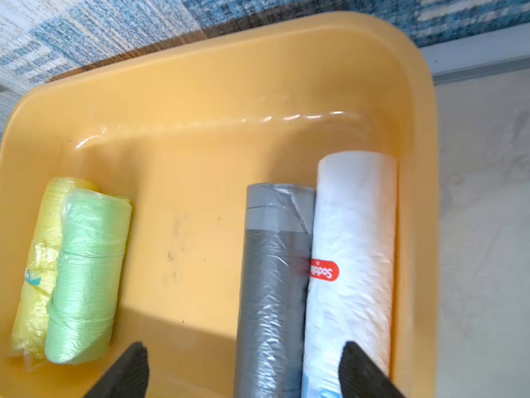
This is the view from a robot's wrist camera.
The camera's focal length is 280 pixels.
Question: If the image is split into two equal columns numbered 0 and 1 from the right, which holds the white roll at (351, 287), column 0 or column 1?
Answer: column 0

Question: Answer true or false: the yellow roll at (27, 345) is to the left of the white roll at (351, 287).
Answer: true

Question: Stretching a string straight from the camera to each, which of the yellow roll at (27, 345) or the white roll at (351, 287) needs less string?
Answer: the white roll

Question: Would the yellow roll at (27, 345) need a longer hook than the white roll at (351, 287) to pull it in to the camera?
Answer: yes

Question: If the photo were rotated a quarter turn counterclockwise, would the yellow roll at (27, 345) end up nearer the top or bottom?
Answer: bottom

